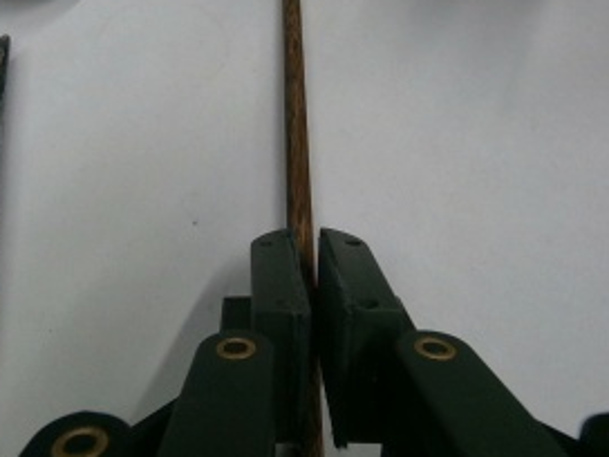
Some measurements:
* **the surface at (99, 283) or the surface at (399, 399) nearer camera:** surface at (399, 399)
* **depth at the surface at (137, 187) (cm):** 12
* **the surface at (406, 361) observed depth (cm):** 7
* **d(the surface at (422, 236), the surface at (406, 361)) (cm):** 6
